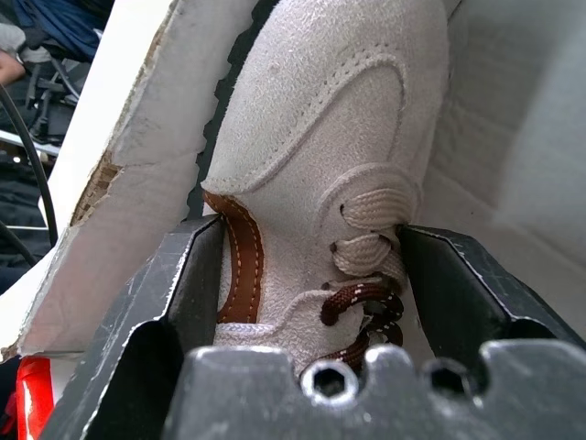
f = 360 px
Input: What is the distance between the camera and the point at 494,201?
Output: It's 0.107 m away.
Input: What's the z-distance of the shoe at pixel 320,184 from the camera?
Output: That's 0.087 m.
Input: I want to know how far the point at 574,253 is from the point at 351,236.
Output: Roughly 0.058 m in a straight line.
